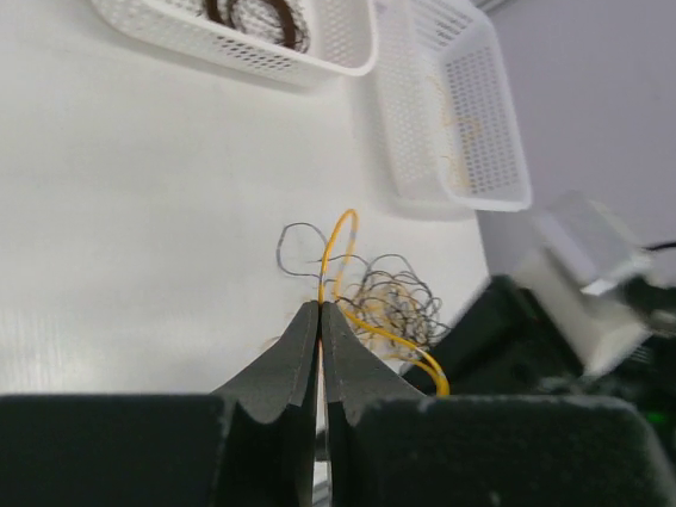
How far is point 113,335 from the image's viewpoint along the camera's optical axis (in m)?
0.392

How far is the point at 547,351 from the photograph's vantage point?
0.675 ft

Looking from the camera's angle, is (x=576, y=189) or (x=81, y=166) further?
(x=576, y=189)

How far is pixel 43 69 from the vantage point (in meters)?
0.394

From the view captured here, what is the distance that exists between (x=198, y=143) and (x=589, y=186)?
64.1 cm

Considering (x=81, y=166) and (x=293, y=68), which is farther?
(x=293, y=68)

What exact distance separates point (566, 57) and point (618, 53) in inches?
3.06

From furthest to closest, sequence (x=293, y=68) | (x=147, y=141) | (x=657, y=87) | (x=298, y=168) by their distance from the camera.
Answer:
(x=657, y=87) > (x=298, y=168) > (x=293, y=68) > (x=147, y=141)

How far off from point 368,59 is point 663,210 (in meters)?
0.506

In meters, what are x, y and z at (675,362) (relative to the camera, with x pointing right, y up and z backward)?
(0.155, -0.050, -0.218)

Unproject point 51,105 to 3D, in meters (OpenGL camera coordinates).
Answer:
(-0.250, 0.129, -0.393)

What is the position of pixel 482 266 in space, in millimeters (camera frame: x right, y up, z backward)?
(252, -25, -840)

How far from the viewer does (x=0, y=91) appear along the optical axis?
368 mm

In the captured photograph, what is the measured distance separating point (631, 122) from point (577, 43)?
164mm

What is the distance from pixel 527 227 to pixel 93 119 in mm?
718

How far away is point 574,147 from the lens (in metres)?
0.804

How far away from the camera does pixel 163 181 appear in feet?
1.479

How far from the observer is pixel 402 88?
0.661 metres

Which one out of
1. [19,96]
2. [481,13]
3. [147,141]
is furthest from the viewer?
[481,13]

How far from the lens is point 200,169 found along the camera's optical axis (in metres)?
0.482

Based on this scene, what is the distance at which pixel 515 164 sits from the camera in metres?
0.792

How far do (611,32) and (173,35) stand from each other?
0.691m

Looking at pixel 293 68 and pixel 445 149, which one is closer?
pixel 293 68
